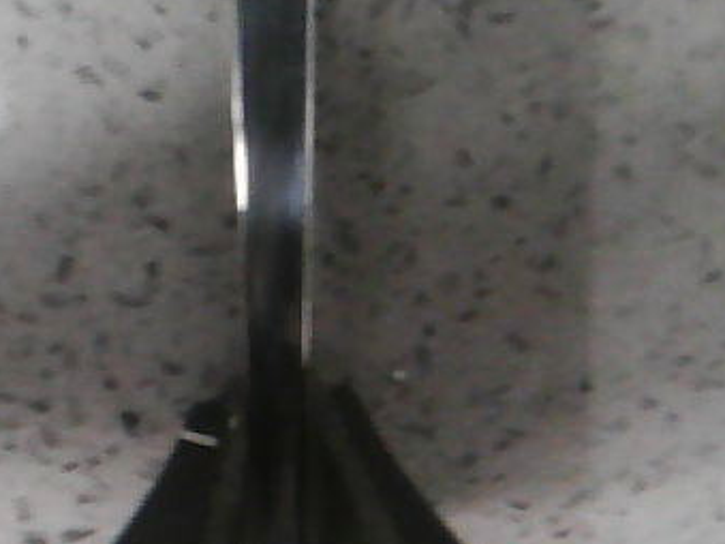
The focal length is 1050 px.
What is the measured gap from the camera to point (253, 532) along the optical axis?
12.9 centimetres

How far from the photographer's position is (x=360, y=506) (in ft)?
0.296

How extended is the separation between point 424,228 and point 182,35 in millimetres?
35

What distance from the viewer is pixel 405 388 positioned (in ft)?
0.423

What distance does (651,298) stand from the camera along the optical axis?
0.131m

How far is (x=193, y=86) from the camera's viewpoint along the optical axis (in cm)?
10.9

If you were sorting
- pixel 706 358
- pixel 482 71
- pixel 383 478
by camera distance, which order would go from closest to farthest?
1. pixel 383 478
2. pixel 482 71
3. pixel 706 358

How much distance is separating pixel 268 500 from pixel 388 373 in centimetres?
2.1

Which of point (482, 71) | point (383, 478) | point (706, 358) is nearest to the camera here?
point (383, 478)

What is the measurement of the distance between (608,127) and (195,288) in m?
0.050

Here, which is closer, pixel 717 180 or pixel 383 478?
pixel 383 478

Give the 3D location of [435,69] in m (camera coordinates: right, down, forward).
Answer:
(0.008, -0.022, 0.114)

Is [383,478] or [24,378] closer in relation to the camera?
[383,478]

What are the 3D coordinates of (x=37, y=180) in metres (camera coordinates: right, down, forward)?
(-0.035, -0.010, 0.109)

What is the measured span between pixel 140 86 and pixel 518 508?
2.84 inches

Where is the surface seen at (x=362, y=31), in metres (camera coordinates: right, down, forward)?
(0.000, -0.026, 0.111)

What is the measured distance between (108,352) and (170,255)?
14mm

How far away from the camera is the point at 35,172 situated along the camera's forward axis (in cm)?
10.9

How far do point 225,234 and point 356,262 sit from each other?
16 mm

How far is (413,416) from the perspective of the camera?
130 mm

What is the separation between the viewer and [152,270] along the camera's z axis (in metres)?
0.116

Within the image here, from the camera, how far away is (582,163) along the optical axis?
123 mm

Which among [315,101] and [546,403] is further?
[546,403]
